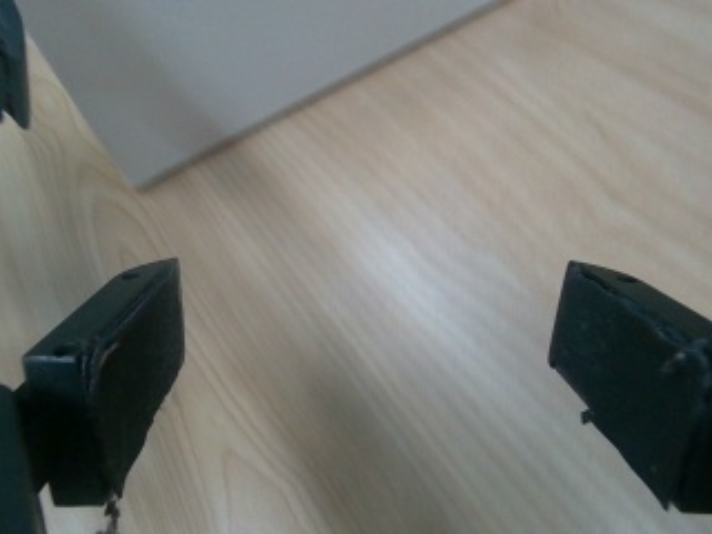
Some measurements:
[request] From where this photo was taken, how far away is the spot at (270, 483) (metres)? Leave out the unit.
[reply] 0.164
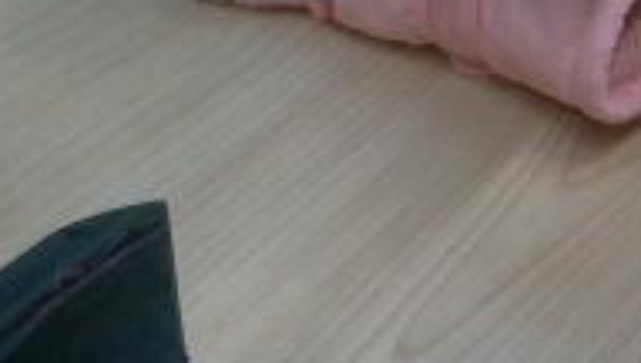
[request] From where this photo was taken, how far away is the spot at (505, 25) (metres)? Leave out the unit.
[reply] 0.182
